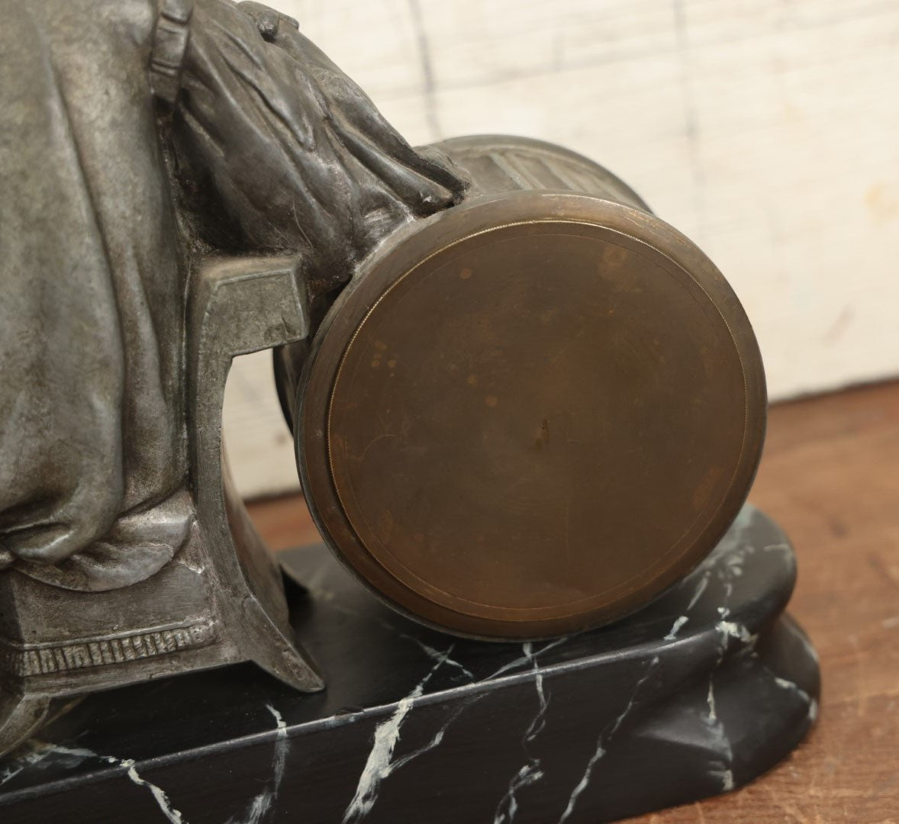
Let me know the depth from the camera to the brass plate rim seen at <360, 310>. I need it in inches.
14.7
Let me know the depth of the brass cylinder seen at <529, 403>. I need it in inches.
15.0
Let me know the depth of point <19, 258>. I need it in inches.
14.0
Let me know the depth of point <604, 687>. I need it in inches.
15.6
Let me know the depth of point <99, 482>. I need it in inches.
14.5
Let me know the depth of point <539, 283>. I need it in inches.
14.8
